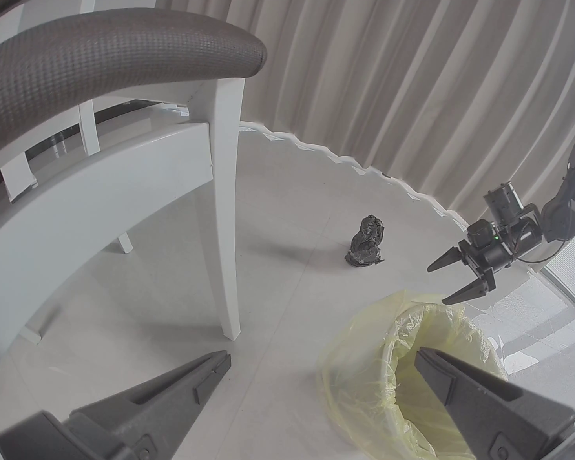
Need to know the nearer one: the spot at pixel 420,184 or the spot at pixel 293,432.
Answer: The spot at pixel 293,432
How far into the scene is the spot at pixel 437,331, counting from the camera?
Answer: Approx. 23.4 centimeters
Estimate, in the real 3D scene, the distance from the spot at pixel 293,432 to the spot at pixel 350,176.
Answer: Approx. 103.5 centimeters
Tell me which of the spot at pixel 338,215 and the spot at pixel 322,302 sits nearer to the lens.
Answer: The spot at pixel 322,302
